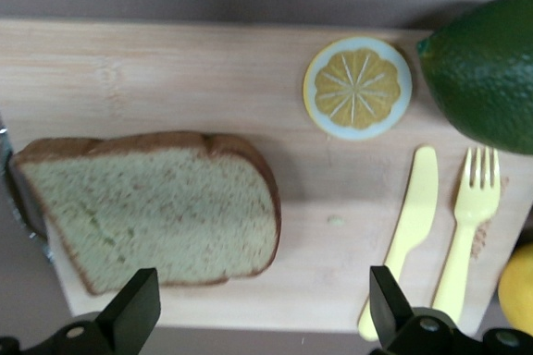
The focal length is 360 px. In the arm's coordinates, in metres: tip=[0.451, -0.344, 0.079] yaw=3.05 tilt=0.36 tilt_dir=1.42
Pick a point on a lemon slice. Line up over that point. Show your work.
Lemon slice: pixel (358, 87)
Where the gripper would land: (271, 200)
Gap right in the image ≈ 0.048 m
Gap up in the image ≈ 0.066 m
Image right, in the arm's axes = (cos(yaw), sin(yaw)) = (cos(3.05), sin(3.05)) = (-0.996, 0.091)
Image up, in the arm's axes = (-sin(yaw), cos(yaw)) = (-0.091, -0.996)
Move = gap right × image right + gap up × image up = 0.048 × (-0.996, 0.091) + 0.066 × (-0.091, -0.996) = (-0.054, -0.061) m
Goal = tip + move = (0.451, -0.344) + (-0.054, -0.061) = (0.397, -0.405) m
Length of the move = √((-0.054)² + (-0.061)²) = 0.081 m
Lined up before moving (within 0.02 m)? 0.081 ≥ 0.02, so no
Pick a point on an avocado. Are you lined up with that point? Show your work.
Avocado: pixel (509, 71)
Where the gripper would land: (271, 200)
Gap right in the image ≈ 0.095 m
Gap up in the image ≈ 0.090 m
Image right, in the arm's axes = (cos(yaw), sin(yaw)) = (cos(3.05), sin(3.05)) = (-0.996, 0.091)
Image up, in the arm's axes = (-sin(yaw), cos(yaw)) = (-0.091, -0.996)
Move = gap right × image right + gap up × image up = 0.095 × (-0.996, 0.091) + 0.090 × (-0.091, -0.996) = (-0.103, -0.081) m
Goal = tip + move = (0.451, -0.344) + (-0.103, -0.081) = (0.348, -0.425) m
Length of the move = √((-0.103)² + (-0.081)²) = 0.131 m
Lined up (within 0.02 m)? 0.131 ≥ 0.02, so no
